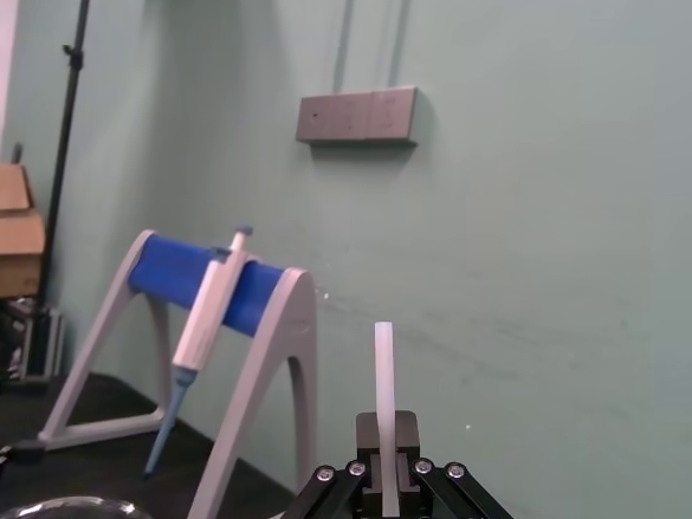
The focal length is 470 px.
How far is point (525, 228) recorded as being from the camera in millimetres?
667

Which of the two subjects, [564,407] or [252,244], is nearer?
[564,407]

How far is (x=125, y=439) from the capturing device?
2.028 ft

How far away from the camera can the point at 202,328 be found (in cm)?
44.0

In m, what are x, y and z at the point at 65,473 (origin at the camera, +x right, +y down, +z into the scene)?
(-0.311, 0.238, 0.519)

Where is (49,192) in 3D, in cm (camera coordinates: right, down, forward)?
(-119.0, -27.0, 188.2)

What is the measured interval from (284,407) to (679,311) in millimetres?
695

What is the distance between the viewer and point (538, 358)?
64.2 centimetres

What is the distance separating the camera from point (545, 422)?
630mm

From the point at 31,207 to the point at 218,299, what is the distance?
1594mm

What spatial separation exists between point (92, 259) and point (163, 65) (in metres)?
0.671

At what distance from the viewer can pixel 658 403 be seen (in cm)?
54.9

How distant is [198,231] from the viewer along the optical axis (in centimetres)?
117.8

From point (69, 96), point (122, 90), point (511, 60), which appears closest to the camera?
point (511, 60)

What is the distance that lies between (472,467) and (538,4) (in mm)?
698

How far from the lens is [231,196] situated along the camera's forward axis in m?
1.103

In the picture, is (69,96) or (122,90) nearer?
(69,96)

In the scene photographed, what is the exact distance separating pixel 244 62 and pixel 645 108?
2.828 ft

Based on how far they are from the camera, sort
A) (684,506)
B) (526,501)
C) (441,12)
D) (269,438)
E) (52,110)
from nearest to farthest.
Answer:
(684,506) → (526,501) → (441,12) → (269,438) → (52,110)

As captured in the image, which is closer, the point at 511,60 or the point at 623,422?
the point at 623,422

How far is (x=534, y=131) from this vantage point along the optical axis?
67.0cm

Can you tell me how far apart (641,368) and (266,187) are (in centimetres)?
76.9

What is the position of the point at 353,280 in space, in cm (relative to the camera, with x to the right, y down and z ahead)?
(1.3, 3.9, 86.1)
